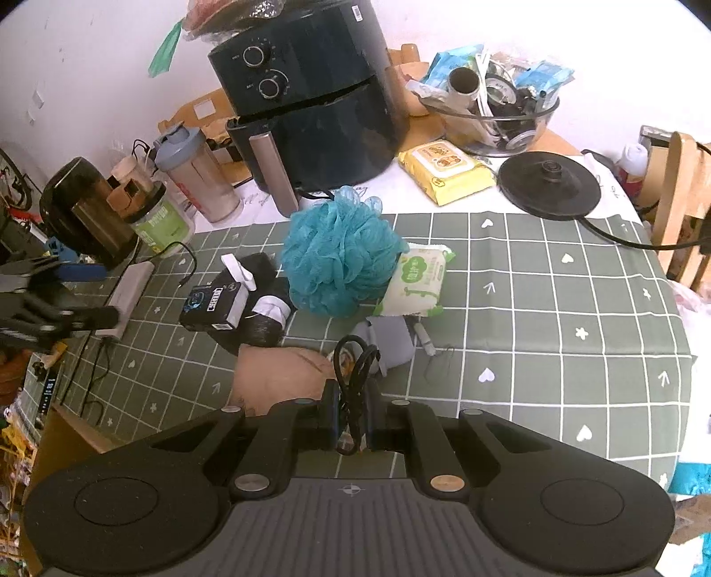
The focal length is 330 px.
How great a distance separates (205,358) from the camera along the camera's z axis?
0.392m

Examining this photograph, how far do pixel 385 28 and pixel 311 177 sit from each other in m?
0.413

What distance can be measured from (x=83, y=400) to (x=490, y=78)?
831 mm

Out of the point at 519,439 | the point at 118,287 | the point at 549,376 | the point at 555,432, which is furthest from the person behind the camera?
the point at 118,287

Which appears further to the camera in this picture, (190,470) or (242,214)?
(242,214)

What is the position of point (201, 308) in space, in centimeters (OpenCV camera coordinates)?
(-16.1, -0.1, 33.3)

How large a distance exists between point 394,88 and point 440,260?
0.348m

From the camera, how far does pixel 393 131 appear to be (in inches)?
18.50

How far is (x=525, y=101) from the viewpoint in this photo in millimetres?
341

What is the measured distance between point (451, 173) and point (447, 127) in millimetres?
114

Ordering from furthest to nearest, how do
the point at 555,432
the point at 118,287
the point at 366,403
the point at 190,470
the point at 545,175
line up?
the point at 118,287 > the point at 545,175 > the point at 555,432 > the point at 366,403 > the point at 190,470

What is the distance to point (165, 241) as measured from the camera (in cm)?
53.1

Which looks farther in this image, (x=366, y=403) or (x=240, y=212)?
(x=240, y=212)

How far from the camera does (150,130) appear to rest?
2.915ft

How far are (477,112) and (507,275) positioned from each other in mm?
221

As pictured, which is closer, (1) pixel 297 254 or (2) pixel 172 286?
(1) pixel 297 254

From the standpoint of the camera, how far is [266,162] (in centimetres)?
39.9

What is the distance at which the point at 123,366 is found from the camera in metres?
0.435

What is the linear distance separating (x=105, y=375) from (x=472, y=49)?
2.528ft

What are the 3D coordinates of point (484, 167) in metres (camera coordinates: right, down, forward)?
(0.176, -0.188, 0.391)

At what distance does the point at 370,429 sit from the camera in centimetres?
9.3

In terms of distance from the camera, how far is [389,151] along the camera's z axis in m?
0.478

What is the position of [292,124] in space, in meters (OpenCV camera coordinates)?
(-0.081, -0.250, 0.399)
